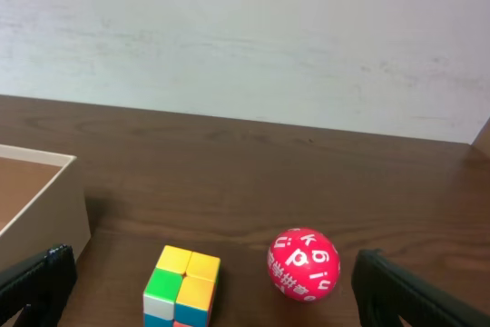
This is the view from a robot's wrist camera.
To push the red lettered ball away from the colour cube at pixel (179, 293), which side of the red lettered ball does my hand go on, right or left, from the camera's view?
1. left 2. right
1. left

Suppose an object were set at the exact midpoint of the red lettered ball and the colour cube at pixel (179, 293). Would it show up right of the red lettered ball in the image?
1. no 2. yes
1. no

